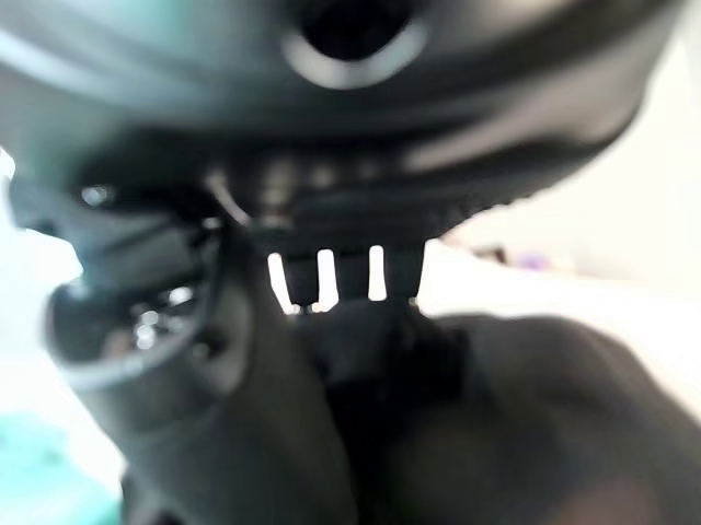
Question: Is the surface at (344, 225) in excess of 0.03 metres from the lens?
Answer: Yes.

